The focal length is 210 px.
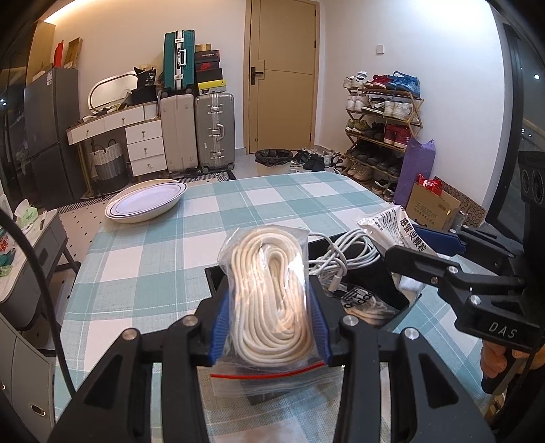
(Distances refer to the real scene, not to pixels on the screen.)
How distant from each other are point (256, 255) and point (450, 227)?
4.722 feet

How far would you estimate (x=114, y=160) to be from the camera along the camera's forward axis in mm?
1465

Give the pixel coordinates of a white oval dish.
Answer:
(146, 204)

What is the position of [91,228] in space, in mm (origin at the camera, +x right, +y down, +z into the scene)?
(-1308, 10, 1102)

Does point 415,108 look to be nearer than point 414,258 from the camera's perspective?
No

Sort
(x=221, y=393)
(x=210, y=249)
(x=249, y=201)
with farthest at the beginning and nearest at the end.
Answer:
(x=249, y=201) > (x=210, y=249) > (x=221, y=393)

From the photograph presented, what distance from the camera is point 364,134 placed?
150.3 centimetres

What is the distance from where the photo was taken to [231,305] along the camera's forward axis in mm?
103

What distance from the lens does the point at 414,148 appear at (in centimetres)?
108.3

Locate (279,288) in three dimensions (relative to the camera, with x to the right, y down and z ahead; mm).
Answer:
(4, 34, 112)

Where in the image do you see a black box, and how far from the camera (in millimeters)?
[375, 283], 213 millimeters

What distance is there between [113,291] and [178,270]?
0.110 meters

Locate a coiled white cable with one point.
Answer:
(344, 252)

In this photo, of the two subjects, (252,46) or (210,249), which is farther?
(252,46)

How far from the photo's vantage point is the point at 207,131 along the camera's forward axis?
1646 mm

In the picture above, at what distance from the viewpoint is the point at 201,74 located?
4.730 feet

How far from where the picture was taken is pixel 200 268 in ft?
0.937

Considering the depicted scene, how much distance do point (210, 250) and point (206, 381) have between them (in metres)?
0.202

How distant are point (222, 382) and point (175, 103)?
1891 millimetres

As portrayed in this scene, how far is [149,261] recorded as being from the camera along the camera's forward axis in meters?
0.288
